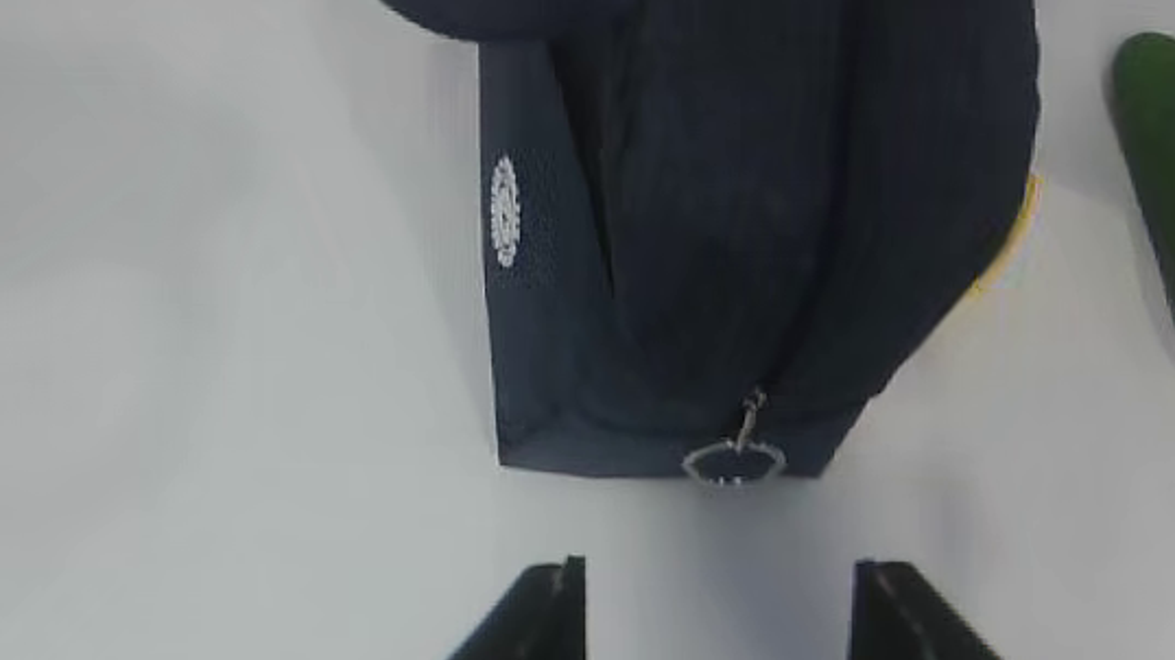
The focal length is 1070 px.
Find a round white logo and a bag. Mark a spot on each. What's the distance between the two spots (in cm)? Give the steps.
Round white logo: pixel (503, 184), depth ≈ 33.4 cm
Bag: pixel (758, 81), depth ≈ 21.8 cm
Difference in the image plane ≈ 7.3 cm
Depth difference = 33.4 − 21.8 = 11.6 cm
Total distance = √(difference in the image plane² + depth difference²) = √(7.3² + 11.6²) = 13.7 cm
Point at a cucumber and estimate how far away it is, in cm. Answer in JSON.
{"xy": [1171, 114], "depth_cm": 47.1}
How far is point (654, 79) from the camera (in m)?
0.222
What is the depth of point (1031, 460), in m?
0.438
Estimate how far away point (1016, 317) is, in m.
0.457
